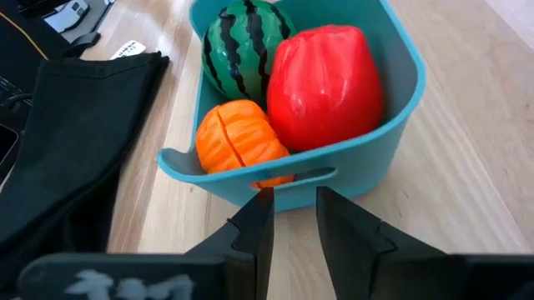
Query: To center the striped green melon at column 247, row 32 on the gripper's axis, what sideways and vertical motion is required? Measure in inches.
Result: Aligning the claw with the striped green melon at column 247, row 32 in the gripper's own frame takes 0.9 in to the left and 2.5 in up.
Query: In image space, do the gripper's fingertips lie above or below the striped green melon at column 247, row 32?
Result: In the photo, the gripper's fingertips are below the striped green melon at column 247, row 32.
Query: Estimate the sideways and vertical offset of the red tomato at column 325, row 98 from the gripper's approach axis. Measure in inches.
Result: To center the red tomato at column 325, row 98 on the tool axis, the gripper moves 0.5 in to the right and 1.5 in up.
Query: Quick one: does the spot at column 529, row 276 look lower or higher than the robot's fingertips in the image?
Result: In the image, the spot at column 529, row 276 appears lower than the robot's fingertips.
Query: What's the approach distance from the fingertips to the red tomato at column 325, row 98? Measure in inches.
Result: The gripper's remaining advance to be level with the red tomato at column 325, row 98 is 0.4 in.
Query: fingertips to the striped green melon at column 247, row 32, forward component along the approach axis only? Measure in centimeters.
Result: The striped green melon at column 247, row 32 lies ahead of the gripper tips, along the gripper axis, by 6.0 cm.
